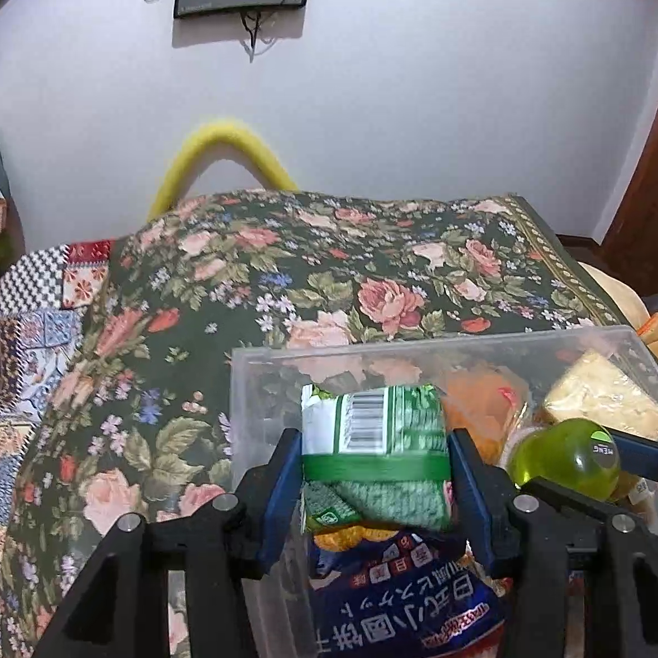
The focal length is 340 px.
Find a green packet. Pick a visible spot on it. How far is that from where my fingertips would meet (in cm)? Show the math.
Where the fingertips would meet: pixel (378, 439), depth ≈ 13.1 cm
Green packet: pixel (376, 453), depth ≈ 9.6 cm
Forward = object depth - fingertip depth = 9.6 - 13.1 = -3.5 cm
Right of the fingertips ≈ 0.0 cm
Down from the fingertips ≈ -0.5 cm
Total distance = √(forward² + right² + down²) = √((-3.5)² + 0.0² + (-0.5)²) = 3.5 cm
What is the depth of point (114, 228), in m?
0.921
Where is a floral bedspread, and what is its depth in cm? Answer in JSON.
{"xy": [134, 428], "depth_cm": 16.6}
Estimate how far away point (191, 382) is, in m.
0.193
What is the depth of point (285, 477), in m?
0.088
